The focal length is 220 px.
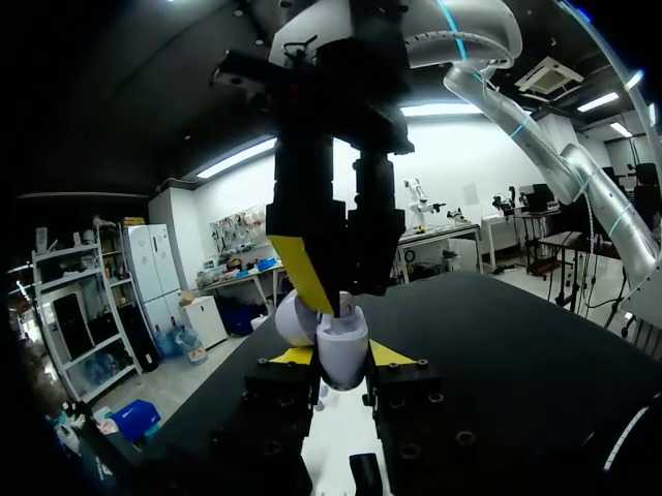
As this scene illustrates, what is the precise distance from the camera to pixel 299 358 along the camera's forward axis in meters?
0.09

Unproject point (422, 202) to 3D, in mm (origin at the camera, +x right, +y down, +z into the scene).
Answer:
(966, -738, 2586)

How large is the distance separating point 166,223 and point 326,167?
4.04 m

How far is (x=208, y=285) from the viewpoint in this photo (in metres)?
2.75

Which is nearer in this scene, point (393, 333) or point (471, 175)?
point (393, 333)

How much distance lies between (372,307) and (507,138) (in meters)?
4.12

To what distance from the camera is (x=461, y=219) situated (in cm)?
222.9

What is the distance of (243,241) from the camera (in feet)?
10.59

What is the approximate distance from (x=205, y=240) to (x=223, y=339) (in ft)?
6.19

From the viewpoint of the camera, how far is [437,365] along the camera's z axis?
0.871 feet

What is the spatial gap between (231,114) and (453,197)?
3.58m

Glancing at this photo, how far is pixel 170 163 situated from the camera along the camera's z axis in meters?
2.60

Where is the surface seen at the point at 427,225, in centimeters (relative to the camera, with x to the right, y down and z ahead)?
(110.1, -46.6, 279.2)

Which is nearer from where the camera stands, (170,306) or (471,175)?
(170,306)

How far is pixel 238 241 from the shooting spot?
3.24m

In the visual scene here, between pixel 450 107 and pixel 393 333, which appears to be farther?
pixel 450 107

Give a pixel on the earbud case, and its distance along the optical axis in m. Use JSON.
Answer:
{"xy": [342, 340], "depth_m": 0.089}

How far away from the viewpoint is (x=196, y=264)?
3.07 meters
